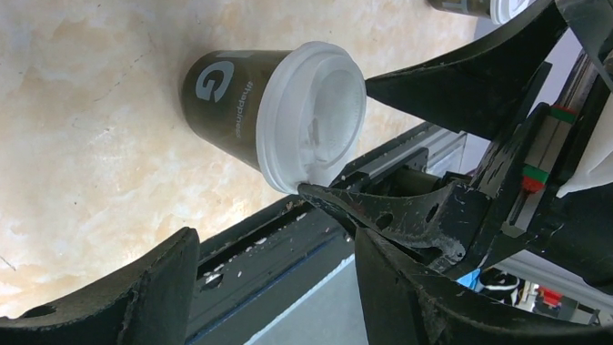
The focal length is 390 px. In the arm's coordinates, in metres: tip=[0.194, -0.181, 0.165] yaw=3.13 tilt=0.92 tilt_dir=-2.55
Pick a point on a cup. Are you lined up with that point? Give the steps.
Cup: pixel (273, 102)
Spot straight below the gripper: (95, 152)
Error right in the picture ~ 0.053 m
Error up in the picture ~ 0.038 m
Picture right, in the arm's axes = (cos(yaw), sin(yaw)) = (cos(3.13), sin(3.13)) = (-1.000, 0.012)
Picture up, in the arm's axes = (-sin(yaw), cos(yaw)) = (-0.012, -1.000)
Move = error right * picture right + error up * picture up = 0.053 * (-1.000, 0.012) + 0.038 * (-0.012, -1.000) = (-0.053, -0.037) m
Target = tip + move = (0.194, -0.181) + (-0.053, -0.037) = (0.141, -0.218) m
Distance to move = sqrt((-0.053)**2 + (-0.037)**2) = 0.065 m
Lined up (within 0.02 m)? 0.065 >= 0.02, so no
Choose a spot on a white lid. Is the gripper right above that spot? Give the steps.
White lid: pixel (313, 99)
Spot straight below the gripper: (95, 152)
Error right in the picture ~ 0.072 m
Error up in the picture ~ 0.038 m
Picture right, in the arm's axes = (cos(yaw), sin(yaw)) = (cos(3.13), sin(3.13)) = (-1.000, 0.012)
Picture up, in the arm's axes = (-sin(yaw), cos(yaw)) = (-0.012, -1.000)
Move = error right * picture right + error up * picture up = 0.072 * (-1.000, 0.012) + 0.038 * (-0.012, -1.000) = (-0.072, -0.037) m
Target = tip + move = (0.194, -0.181) + (-0.072, -0.037) = (0.122, -0.218) m
Distance to move = sqrt((-0.072)**2 + (-0.037)**2) = 0.081 m
Lined up (within 0.02 m)? 0.081 >= 0.02, so no
